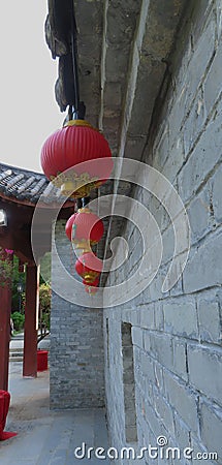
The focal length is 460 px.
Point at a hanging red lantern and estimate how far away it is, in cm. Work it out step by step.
Location: (73, 155)
Opposite edges: (72, 120), (80, 196)
Size in the image = √((80 − 72)² + (196 − 120)²) = 76 px
Physical size ≈ 39.8 cm
Depth = focal length × physical size ÷ size in the image = 460 × 39.8 ÷ 76 = 240.9 cm
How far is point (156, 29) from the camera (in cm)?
188.9
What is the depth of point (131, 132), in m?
2.458
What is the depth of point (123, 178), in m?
2.952
